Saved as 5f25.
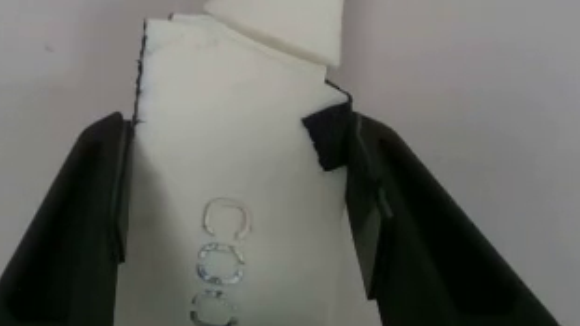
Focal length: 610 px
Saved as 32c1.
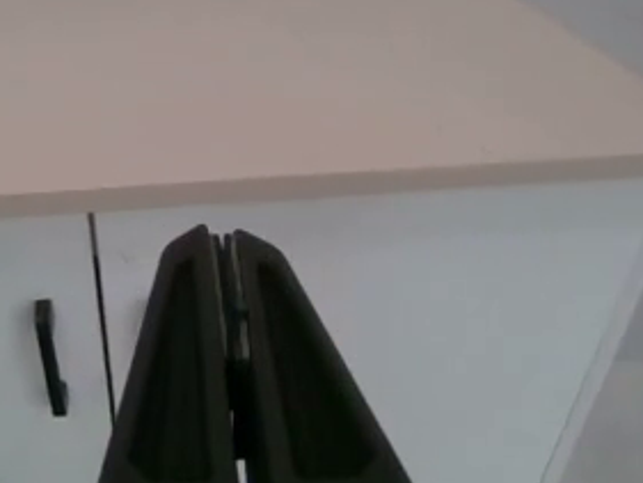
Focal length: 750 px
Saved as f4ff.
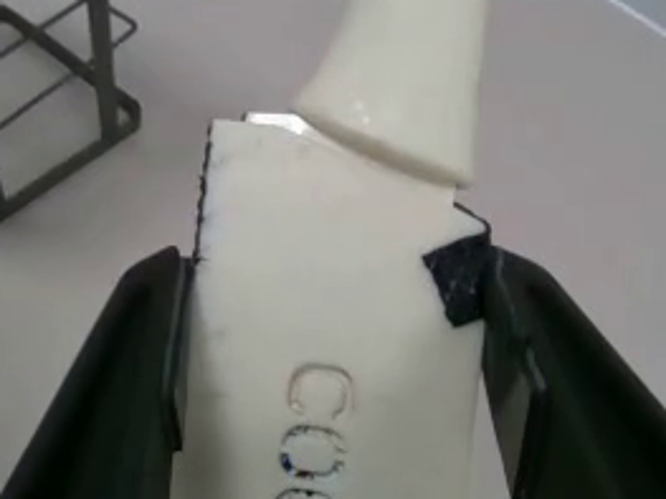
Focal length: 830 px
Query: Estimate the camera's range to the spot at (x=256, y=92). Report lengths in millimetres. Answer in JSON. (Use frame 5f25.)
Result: {"answer_mm": 118}
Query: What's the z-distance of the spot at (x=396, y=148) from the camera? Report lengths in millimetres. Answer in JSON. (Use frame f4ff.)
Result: {"answer_mm": 117}
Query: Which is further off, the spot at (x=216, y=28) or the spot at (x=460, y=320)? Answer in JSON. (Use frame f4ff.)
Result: {"answer": "spot at (x=216, y=28)"}
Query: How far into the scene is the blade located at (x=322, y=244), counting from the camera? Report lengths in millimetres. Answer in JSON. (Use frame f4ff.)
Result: {"answer_mm": 115}
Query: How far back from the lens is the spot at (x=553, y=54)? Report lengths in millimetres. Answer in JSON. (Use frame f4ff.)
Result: {"answer_mm": 487}
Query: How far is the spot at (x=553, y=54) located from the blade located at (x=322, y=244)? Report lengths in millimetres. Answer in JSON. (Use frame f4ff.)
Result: {"answer_mm": 408}
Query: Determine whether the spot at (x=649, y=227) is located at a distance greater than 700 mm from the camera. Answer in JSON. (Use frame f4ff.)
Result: {"answer": false}
